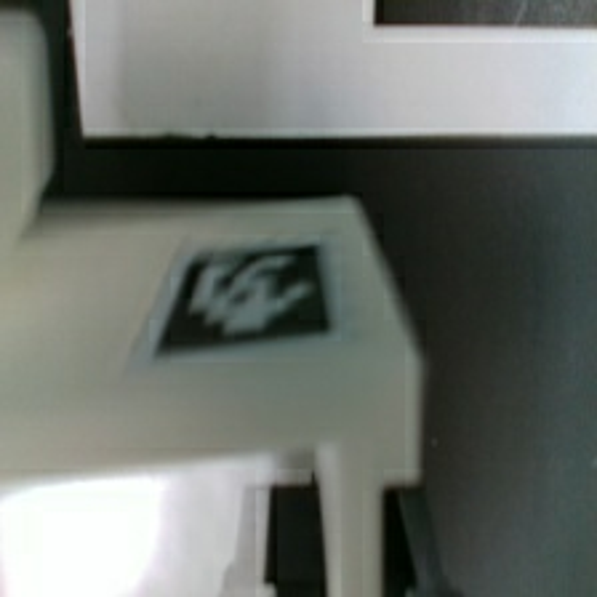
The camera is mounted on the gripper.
Q1. How far does the camera sit from the spot at pixel (518, 123)? Report lengths in metres.
A1. 0.081m

Q2. How distant is the spot at pixel (518, 123) from the spot at pixel (443, 219)? Report lengths in metres.
A2. 0.017m

Q3. What's the depth to the spot at pixel (54, 62)? Report lengths in metres.
A3. 0.076m

Q4. How far off is the spot at pixel (443, 219) from whoever took this picture? Report lengths in metres.
A4. 0.084m

Q5. I'd like the distance from the camera to the spot at pixel (419, 99). Report lengths in metres.
A5. 0.079m

Q6. From the spot at pixel (502, 94), how far is the spot at pixel (54, 62)? Report lengths in metres.
A6. 0.083m

Q7. How far back from the lens is the spot at pixel (502, 94)? Report lengths in metres.
A7. 0.080m

Q8. Estimate the camera's range to the spot at pixel (497, 262). Report lengths in metres.
A8. 0.086m

